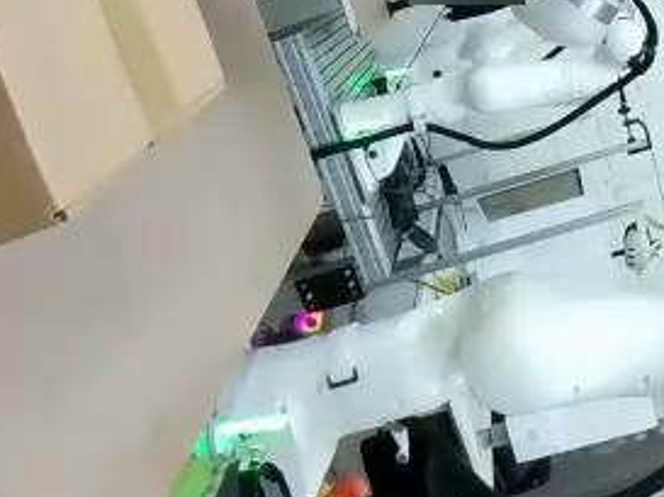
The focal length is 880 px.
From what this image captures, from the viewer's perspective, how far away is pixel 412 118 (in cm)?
192.5

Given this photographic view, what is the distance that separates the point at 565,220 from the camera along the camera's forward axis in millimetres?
2032

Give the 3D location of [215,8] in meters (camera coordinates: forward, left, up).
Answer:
(0.898, 0.125, 0.250)

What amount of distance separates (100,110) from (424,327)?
56.5cm

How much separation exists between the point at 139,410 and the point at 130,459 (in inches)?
1.48

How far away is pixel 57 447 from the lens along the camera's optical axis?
454 mm

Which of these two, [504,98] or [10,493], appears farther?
[504,98]

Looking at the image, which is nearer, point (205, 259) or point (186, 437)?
point (186, 437)

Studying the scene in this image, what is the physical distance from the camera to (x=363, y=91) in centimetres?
235.8

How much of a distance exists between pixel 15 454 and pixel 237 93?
54.3 cm

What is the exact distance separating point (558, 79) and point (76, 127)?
5.497 feet

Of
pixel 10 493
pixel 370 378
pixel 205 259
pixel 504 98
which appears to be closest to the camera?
pixel 10 493

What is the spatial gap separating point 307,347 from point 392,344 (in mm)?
94

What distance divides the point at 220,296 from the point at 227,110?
0.21 meters

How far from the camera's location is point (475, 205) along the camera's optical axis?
2.93 meters

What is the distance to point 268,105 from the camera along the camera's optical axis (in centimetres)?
98.6

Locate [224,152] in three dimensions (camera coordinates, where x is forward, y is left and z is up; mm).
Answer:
(821, 101, 90)

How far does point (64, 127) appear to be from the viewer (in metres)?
0.35

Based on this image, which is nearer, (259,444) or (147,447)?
(147,447)

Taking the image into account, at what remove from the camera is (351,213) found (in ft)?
6.36

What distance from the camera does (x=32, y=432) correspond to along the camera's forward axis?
0.44m

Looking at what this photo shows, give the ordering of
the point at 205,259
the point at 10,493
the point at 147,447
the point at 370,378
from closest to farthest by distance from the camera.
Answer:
the point at 10,493 → the point at 147,447 → the point at 205,259 → the point at 370,378

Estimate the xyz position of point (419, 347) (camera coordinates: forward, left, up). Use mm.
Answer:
(885, -88, -100)
